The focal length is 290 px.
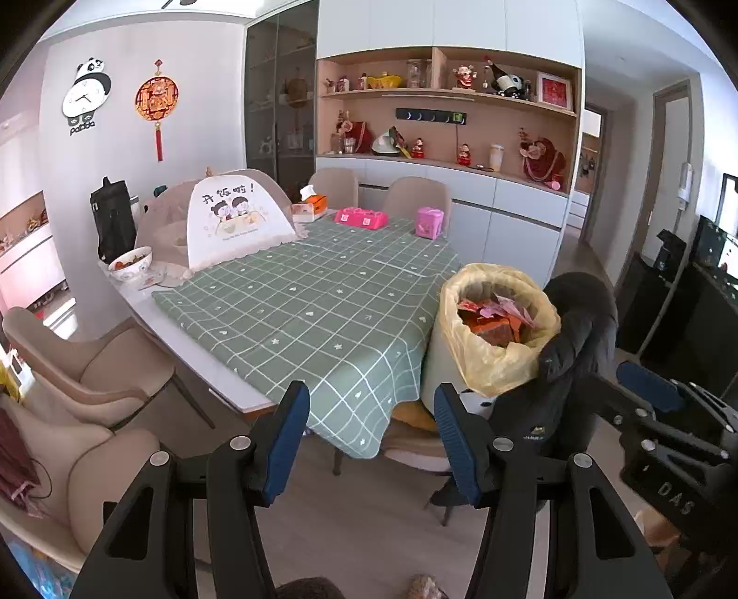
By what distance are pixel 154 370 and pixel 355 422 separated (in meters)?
0.87

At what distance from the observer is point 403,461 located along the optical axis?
64.0 centimetres

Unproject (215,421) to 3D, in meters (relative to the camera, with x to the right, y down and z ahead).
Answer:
(-0.713, 0.554, 1.101)

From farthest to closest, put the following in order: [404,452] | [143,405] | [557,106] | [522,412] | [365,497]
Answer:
[557,106] → [365,497] → [143,405] → [404,452] → [522,412]

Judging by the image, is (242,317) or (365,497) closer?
(242,317)

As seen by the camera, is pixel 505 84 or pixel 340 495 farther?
pixel 505 84

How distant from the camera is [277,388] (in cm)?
38.8

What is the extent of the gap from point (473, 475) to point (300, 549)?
103.7 cm

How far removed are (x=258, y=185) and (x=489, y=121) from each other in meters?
1.45

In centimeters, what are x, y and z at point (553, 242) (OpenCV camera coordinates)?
(101.1, -32.7, 131.7)

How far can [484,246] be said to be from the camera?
1.56 meters

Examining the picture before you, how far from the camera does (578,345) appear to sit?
0.36 metres

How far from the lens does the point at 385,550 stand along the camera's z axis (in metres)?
0.70

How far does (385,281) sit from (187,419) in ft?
3.82

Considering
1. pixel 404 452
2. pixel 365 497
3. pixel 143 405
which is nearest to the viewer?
pixel 404 452

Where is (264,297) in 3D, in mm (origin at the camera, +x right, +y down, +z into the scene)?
(-225, -5, 591)

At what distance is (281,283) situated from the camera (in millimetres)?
643

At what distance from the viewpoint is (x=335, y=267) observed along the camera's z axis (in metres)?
0.72

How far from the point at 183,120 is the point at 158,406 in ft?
6.60

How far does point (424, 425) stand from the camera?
2.087ft

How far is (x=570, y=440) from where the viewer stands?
39.8 centimetres

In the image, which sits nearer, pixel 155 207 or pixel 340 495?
pixel 155 207

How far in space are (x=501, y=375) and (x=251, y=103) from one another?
8.645 feet
